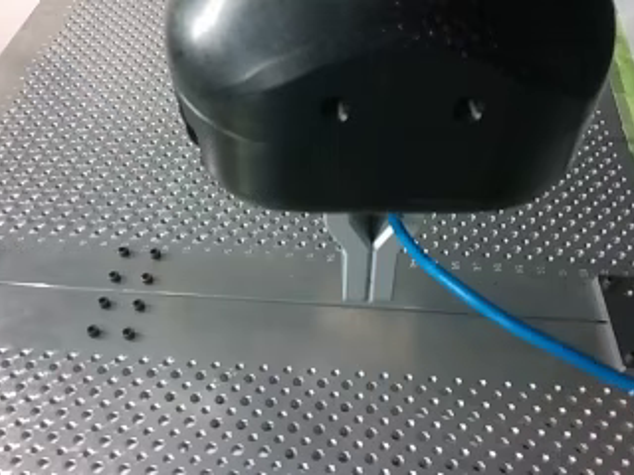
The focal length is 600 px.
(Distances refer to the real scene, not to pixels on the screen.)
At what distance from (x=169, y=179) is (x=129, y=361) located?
0.22 metres

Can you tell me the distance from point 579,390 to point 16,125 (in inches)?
25.70

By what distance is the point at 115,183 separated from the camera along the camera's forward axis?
2.114 feet

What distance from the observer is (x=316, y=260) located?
22.63 inches

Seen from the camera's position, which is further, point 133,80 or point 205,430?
point 133,80

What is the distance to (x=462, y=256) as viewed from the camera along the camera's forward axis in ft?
1.90

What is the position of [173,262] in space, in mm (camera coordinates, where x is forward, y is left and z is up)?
(572, 136, -24)

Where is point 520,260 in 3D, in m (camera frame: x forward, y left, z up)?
(0.578, -0.195, -0.022)

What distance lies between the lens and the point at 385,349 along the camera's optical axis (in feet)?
1.67

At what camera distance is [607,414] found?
471mm

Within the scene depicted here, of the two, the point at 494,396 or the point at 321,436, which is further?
the point at 494,396

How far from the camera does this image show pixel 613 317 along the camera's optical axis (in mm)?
529

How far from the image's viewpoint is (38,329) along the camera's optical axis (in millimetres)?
518

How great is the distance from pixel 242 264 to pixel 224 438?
0.561ft

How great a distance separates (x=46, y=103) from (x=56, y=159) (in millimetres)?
109

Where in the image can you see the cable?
(494, 319)

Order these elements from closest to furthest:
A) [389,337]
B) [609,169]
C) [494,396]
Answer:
[494,396] → [389,337] → [609,169]

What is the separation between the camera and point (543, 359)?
505 mm
